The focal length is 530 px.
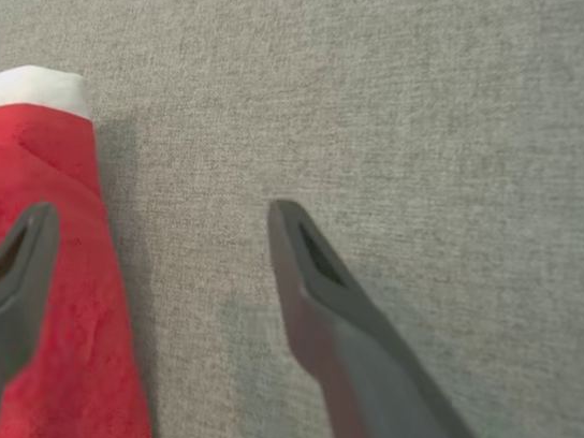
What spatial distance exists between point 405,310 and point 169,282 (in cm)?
6.5

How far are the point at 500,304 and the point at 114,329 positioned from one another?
9.5 cm

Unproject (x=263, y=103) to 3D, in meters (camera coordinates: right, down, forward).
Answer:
(-0.008, -0.035, 0.162)

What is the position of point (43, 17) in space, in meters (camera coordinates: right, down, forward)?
(-0.107, -0.089, 0.211)

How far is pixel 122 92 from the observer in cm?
18.3

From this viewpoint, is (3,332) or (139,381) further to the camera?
(139,381)

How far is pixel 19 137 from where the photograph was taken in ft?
0.448

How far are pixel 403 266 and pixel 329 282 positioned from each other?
5.4 cm

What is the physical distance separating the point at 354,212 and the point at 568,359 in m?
0.052

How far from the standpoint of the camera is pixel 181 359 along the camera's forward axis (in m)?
0.153

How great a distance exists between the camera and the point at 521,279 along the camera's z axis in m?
0.131

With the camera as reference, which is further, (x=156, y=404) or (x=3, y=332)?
(x=156, y=404)

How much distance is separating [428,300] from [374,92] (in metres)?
0.055

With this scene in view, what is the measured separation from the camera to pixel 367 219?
14.4cm

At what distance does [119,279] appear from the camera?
153mm

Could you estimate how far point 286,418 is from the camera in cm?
14.1

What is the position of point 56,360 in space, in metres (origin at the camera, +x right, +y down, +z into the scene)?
(-0.060, 0.038, 0.131)

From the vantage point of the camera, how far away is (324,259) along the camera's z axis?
94mm

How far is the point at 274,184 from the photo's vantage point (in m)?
0.154

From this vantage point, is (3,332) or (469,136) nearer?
(3,332)

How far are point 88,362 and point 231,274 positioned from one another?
1.82 inches
